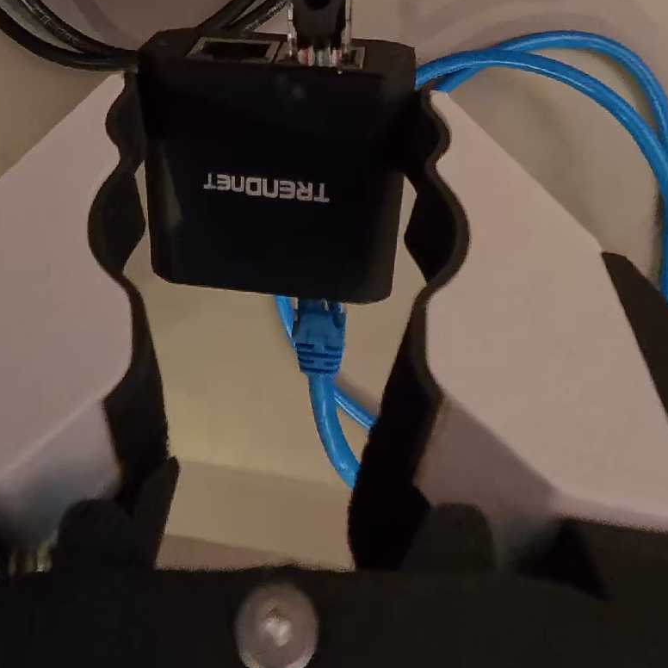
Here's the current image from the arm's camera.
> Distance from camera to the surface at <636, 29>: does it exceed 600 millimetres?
No
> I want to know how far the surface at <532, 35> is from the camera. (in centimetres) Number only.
23.4
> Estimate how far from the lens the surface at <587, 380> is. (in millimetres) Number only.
79
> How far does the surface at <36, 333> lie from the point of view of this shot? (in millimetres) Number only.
77
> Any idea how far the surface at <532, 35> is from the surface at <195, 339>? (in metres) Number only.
0.173
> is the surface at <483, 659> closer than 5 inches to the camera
Yes
